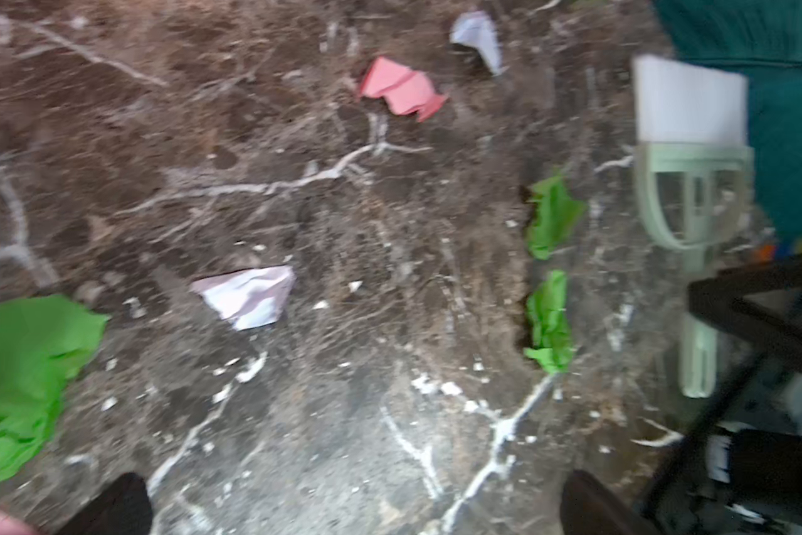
**Which direction, right or left, must x grow across the image so that the green scrap at [34, 340] gets a smaller x than the white scrap at [473, 32]? Format: JSON**
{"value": "right"}

**Would the green scrap at [34, 340] have to move leftward in the picture to reach its centre? Format: JSON**
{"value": "no"}

